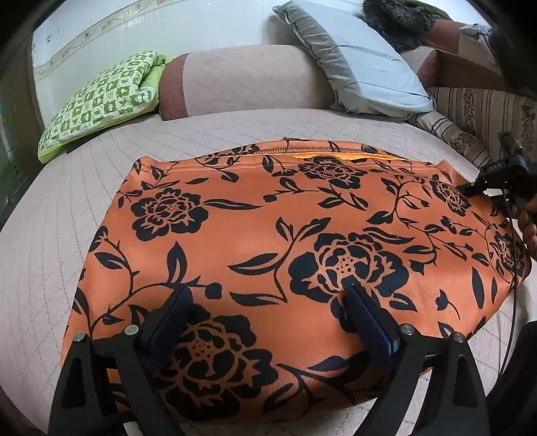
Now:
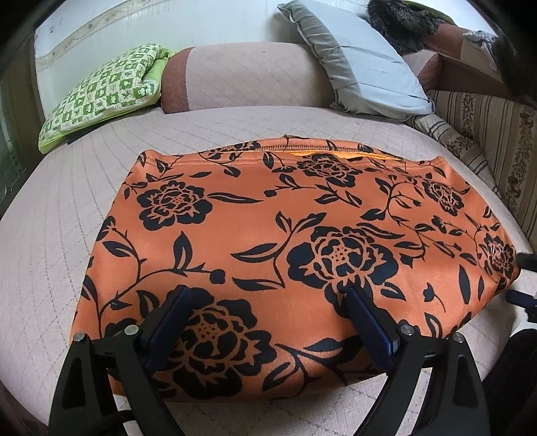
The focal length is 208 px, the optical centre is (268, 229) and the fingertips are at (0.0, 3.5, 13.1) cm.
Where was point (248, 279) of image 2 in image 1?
[247, 293]
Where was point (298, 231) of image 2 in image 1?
[300, 239]
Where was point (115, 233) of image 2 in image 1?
[107, 243]
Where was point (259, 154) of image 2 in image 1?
[258, 157]
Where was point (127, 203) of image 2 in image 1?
[121, 212]
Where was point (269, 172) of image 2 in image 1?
[269, 176]
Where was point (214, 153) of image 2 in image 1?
[211, 158]
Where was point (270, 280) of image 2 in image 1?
[270, 294]
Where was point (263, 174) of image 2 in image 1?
[262, 178]
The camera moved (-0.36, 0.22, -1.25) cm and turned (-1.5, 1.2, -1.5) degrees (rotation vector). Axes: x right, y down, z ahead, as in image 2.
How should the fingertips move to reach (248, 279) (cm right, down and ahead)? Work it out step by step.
Same point in image 1: (247, 293)
Lens distortion: small
Corrected for the turn = (247, 293) rotated by (1.5, -1.2, 1.5) degrees = (241, 287)
Parallax in y = 287 - 279 = 8 px, too small to triangulate
Depth ~ 13.7 cm
Right of the camera = (x - centre x) * depth / focal length = (248 - 268) * 13.7 / 208 = -1.3 cm
Down from the camera = (y - centre y) * depth / focal length = (279 - 229) * 13.7 / 208 = 3.3 cm
From the fingertips = (right, down, depth) - fingertips = (-1.3, 3.3, 13.7) - (0.0, 3.5, 13.1) = (-1.3, -0.2, 0.6) cm
If I closed now, would that point be between the fingertips? maybe
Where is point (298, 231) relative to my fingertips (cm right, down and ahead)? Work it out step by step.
Same point in image 1: (300, 239)
Lens distortion: small
Corrected for the turn = (300, 239) rotated by (1.5, -1.2, 1.5) degrees = (295, 234)
Parallax in x = 295 - 298 = -3 px, too small to triangulate
Depth ~ 16.7 cm
Right of the camera = (x - centre x) * depth / focal length = (298 - 268) * 16.7 / 208 = 2.4 cm
Down from the camera = (y - centre y) * depth / focal length = (231 - 229) * 16.7 / 208 = 0.2 cm
From the fingertips = (right, down, depth) - fingertips = (2.4, 0.2, 16.7) - (0.0, 3.5, 13.1) = (2.4, -3.3, 3.6) cm
If I closed now, would that point be between the fingertips? no
